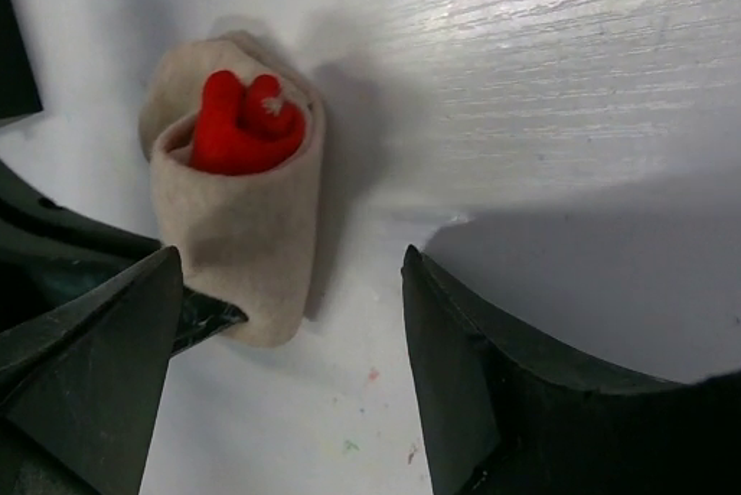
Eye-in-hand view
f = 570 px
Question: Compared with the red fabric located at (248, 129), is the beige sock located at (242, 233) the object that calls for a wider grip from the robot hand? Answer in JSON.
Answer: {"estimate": "yes"}

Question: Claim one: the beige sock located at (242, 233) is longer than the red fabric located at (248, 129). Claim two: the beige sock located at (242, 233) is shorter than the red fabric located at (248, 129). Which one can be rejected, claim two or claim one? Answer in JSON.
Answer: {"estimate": "claim two"}

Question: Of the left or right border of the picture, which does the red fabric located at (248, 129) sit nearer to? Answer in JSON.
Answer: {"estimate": "left"}

